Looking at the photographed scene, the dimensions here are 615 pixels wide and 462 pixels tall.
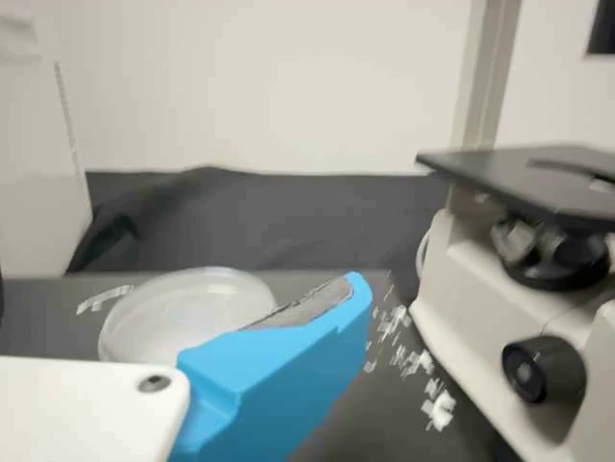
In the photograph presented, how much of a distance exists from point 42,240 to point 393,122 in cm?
76.6

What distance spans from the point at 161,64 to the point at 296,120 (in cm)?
33.5

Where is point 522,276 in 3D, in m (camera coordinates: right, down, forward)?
(0.168, 0.037, 0.331)

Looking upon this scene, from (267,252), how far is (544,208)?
45.0cm

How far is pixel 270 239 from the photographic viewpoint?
0.693m

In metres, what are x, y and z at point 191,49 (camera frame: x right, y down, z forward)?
(-0.266, -0.412, 0.965)

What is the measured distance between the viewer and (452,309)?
41.1 centimetres

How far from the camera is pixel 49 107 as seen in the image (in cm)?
52.7

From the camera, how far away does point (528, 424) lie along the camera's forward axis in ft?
1.030

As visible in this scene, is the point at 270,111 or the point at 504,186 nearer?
the point at 504,186

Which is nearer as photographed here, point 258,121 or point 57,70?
point 57,70

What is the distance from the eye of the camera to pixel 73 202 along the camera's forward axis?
1.962 ft

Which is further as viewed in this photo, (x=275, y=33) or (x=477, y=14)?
(x=275, y=33)

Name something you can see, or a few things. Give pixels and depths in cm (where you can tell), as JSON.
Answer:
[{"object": "microscope", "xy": [499, 309], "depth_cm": 34.5}, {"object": "clear round petri dish", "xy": [178, 309]}]

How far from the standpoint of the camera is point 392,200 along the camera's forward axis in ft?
2.894

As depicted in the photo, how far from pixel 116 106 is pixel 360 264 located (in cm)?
76.3

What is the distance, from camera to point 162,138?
1.045 meters

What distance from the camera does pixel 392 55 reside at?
0.946m
